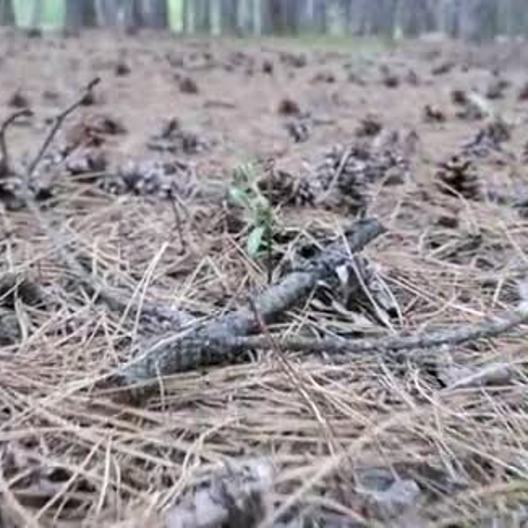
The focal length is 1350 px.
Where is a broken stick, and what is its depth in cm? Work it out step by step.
Location: (243, 319)
Endpoints: (123, 384), (383, 229)
Size in pixels = √((383 - 123)² + (384 - 229)²) = 303 px
True size ≈ 15.6 cm
Distance = focal length × true size / size in pixels = 1350 × 15.6 / 303 = 69.5 cm
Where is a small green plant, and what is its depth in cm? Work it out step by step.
Location: (253, 208)
Endpoints: (242, 164), (264, 251)
Size in pixels = √((264 - 242)² + (251 - 164)²) = 90 px
True size ≈ 6.0 cm
Distance = focal length × true size / size in pixels = 1350 × 6.0 / 90 = 90.0 cm
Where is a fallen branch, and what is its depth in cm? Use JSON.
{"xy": [421, 339], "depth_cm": 70.6}
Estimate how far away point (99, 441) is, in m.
0.619
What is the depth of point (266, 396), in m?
0.661
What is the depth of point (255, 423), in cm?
63.5
